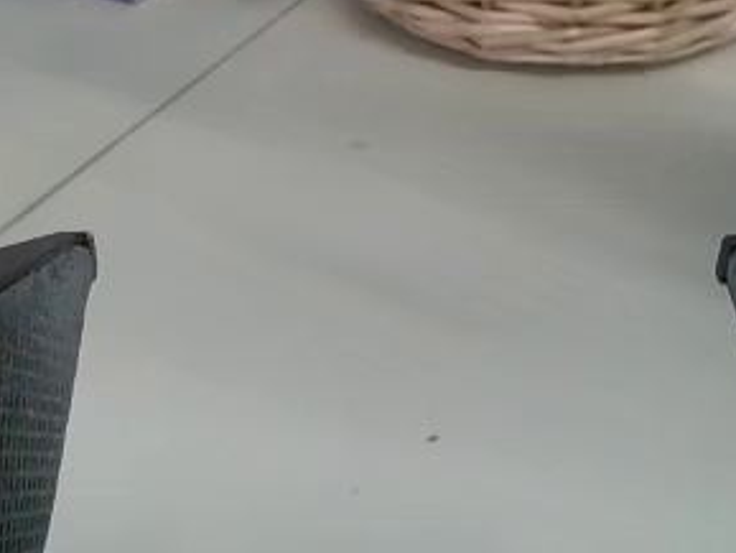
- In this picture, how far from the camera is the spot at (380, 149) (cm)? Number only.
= 35.7
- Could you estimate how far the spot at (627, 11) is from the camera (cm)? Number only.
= 37.9
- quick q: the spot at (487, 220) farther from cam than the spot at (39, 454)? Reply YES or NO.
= YES
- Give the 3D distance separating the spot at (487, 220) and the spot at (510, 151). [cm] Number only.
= 4.3
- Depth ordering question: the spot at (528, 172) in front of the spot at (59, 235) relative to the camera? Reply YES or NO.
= NO
